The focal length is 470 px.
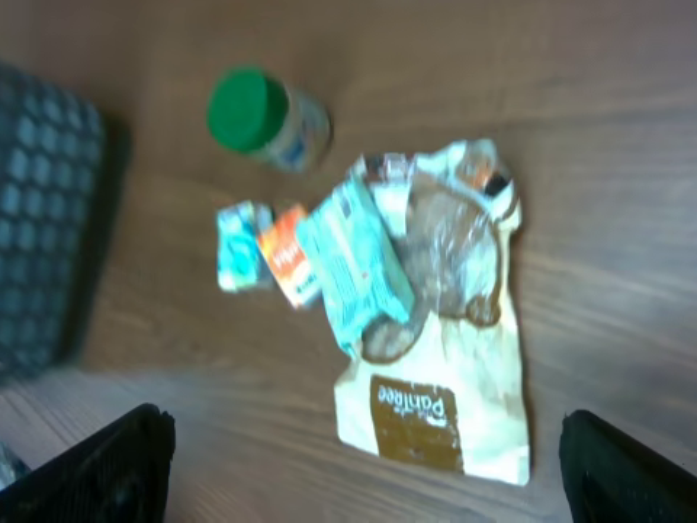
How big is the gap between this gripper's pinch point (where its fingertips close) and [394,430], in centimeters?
26.0

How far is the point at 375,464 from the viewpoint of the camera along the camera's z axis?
36.7cm

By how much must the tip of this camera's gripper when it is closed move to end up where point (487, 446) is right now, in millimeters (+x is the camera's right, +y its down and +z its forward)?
(85, 86, 206)

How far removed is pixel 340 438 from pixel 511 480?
5.64 inches

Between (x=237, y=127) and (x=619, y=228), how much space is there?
0.28m

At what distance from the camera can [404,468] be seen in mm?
353

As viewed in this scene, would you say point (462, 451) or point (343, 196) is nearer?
point (462, 451)

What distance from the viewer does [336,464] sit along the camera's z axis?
388mm

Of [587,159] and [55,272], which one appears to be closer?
[587,159]

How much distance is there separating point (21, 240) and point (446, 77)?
0.47m

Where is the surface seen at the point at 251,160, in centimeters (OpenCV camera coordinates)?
(-9.5, -10.1, 47.6)

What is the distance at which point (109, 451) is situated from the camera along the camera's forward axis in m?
0.07

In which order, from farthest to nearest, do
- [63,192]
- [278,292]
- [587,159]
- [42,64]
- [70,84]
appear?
[42,64]
[70,84]
[63,192]
[278,292]
[587,159]

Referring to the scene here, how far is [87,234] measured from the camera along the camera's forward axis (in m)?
0.59

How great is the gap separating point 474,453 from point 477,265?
0.408 feet

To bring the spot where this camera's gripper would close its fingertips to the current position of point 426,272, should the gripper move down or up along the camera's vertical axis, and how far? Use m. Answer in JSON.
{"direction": "up", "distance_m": 0.027}

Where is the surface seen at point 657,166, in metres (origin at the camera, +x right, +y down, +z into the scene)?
(0.188, -0.058, 0.274)

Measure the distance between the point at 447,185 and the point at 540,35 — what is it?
12.6 centimetres

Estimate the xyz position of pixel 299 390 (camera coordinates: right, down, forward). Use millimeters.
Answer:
(-42, 113, 417)

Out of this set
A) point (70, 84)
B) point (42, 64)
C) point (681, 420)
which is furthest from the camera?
point (42, 64)

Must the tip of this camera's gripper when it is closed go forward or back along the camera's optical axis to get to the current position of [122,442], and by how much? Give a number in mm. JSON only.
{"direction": "back", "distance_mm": 17}

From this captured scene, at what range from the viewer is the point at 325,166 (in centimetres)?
42.2

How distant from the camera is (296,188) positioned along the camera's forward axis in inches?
17.28

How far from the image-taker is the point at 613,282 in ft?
0.93

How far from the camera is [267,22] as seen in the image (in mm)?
483

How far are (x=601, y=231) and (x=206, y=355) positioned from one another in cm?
38.2

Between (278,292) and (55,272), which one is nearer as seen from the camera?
(278,292)
